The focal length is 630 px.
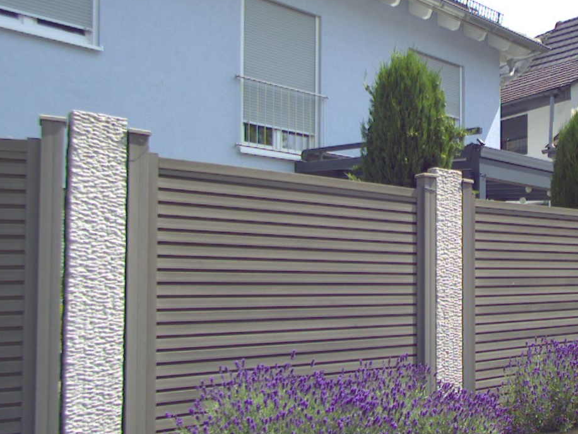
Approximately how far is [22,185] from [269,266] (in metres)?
1.27

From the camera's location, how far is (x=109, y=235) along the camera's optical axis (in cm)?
323

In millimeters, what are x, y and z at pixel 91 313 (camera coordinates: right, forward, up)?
(-913, 3157, -448)

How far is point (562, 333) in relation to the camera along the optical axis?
4865 mm

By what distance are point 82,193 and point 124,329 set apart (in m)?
0.65

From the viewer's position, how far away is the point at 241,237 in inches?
140

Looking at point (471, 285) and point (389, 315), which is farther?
point (471, 285)

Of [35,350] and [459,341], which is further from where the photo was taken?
[459,341]

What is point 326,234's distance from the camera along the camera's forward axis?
383 centimetres

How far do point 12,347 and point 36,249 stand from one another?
0.43m

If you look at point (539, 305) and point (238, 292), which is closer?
point (238, 292)

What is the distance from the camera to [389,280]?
401cm

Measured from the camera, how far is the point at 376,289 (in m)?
3.97

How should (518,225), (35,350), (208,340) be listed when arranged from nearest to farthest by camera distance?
(35,350)
(208,340)
(518,225)

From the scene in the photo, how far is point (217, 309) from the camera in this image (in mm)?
3447

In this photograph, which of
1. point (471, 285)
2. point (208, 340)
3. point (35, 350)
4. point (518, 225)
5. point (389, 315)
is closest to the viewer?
point (35, 350)

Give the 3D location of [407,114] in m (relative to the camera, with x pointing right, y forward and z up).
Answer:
(0.85, 4.43, 0.70)

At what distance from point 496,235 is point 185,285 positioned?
2.38 metres

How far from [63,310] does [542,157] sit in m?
5.64

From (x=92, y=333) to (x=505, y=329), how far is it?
9.52 feet

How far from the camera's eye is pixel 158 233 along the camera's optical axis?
11.0 ft

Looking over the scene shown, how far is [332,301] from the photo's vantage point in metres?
3.81

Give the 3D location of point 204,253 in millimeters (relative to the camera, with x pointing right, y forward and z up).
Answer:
(-436, 3474, -193)
